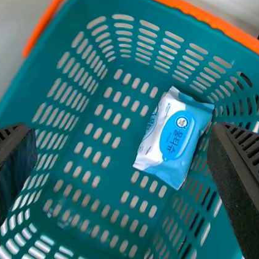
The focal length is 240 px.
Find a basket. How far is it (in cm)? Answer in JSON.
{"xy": [102, 2], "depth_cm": 25.9}
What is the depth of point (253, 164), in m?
0.09
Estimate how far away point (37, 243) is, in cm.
34.6
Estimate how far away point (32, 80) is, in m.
0.24
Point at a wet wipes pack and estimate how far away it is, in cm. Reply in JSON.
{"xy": [172, 137], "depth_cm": 36.6}
